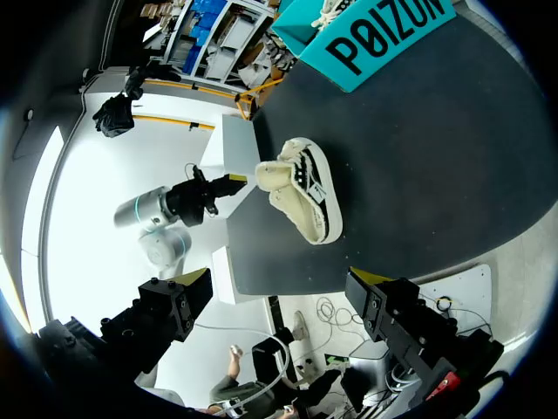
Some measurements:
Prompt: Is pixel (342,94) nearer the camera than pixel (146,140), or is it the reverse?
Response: Pixel (342,94).

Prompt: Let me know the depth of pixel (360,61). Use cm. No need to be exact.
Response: 25 cm.

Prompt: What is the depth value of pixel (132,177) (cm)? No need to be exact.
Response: 138 cm.

